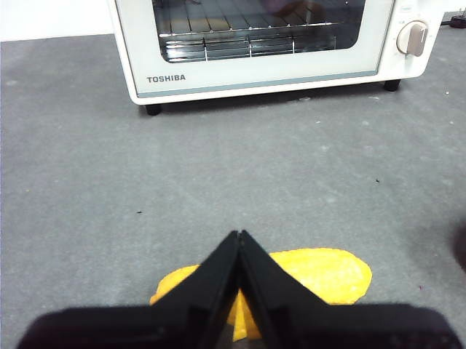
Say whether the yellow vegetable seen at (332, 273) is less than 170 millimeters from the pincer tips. yes
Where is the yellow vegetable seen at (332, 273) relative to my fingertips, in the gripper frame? 54 millimeters right / 52 millimeters down / 58 millimeters forward
